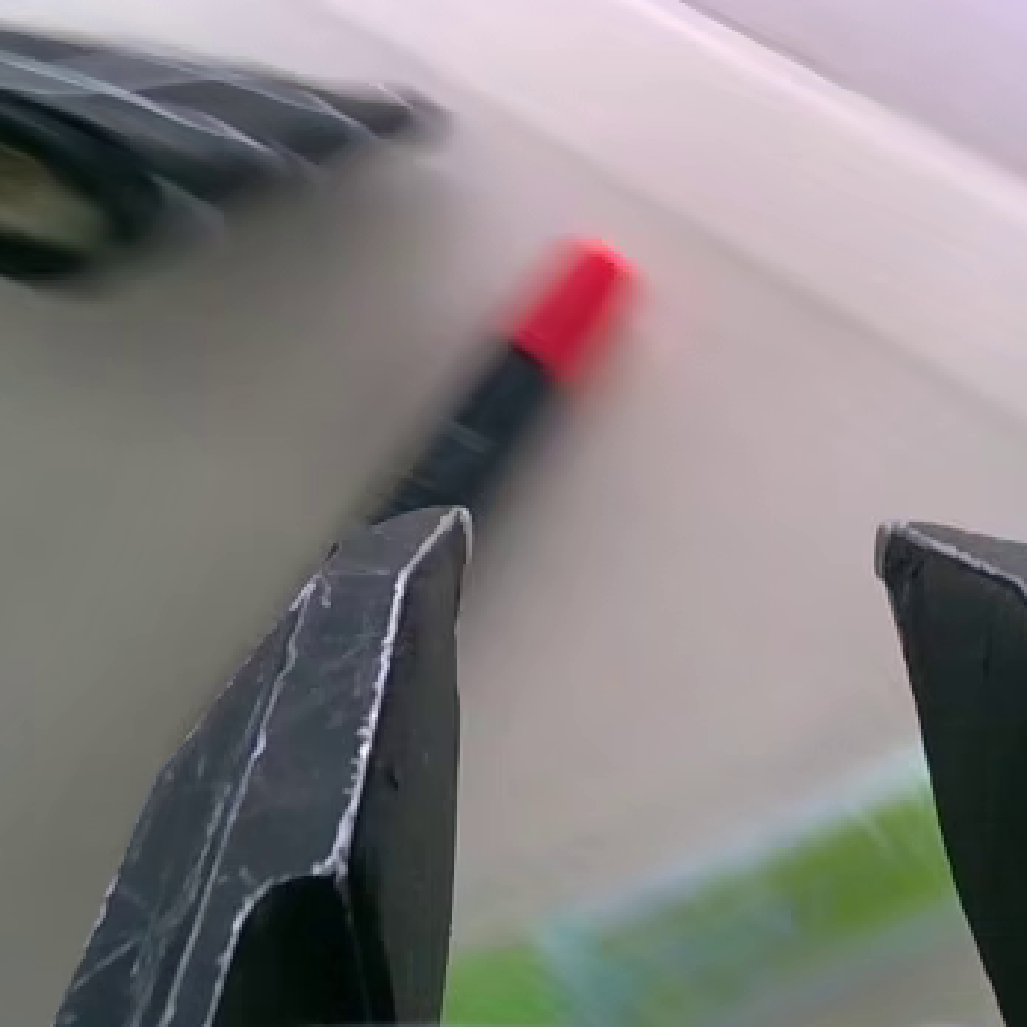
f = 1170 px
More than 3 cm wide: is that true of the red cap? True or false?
False

